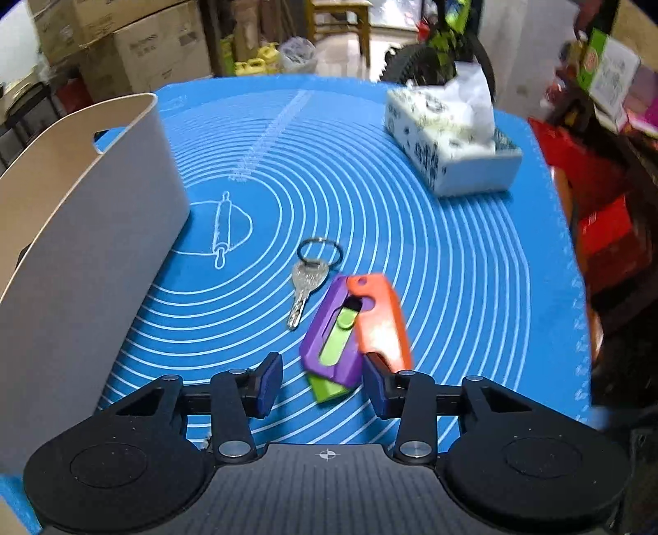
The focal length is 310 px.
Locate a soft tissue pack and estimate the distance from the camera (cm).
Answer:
(448, 140), 21.8 cm

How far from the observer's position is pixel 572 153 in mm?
588

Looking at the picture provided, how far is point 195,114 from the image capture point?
0.365 metres

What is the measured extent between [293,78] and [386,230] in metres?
0.347

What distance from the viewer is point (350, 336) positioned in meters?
0.154

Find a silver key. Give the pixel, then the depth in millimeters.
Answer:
(304, 288), 209 millimeters

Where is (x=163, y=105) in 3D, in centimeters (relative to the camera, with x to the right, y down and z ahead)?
(-28.2, -31.9, 40.4)

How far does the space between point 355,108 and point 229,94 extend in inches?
8.18

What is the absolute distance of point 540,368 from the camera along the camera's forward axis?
0.566ft

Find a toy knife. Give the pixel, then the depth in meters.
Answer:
(354, 329), 0.154 meters

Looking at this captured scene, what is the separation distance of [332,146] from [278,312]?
19.3 centimetres

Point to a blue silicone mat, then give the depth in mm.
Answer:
(370,198), 255 mm

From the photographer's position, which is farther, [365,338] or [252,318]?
[252,318]

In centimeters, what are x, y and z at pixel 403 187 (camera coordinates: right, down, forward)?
(6.9, -9.3, 26.1)

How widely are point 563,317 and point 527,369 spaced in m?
0.061

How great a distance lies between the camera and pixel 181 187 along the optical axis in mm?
220

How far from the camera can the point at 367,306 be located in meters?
0.158

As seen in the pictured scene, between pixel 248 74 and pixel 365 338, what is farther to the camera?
pixel 248 74

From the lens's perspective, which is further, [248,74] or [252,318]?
[248,74]

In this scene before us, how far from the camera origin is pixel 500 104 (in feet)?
3.171

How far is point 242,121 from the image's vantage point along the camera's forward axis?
338 millimetres
